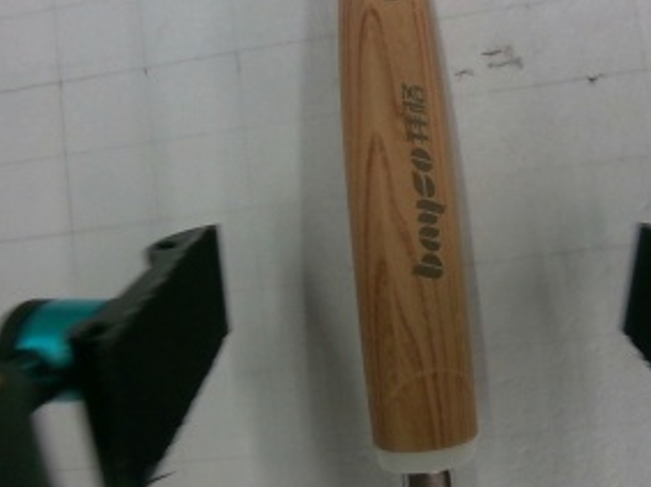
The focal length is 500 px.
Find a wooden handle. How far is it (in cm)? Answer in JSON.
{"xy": [394, 104], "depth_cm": 9.9}
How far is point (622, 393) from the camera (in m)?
0.111
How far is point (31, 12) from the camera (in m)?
0.130
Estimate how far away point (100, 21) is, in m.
0.128
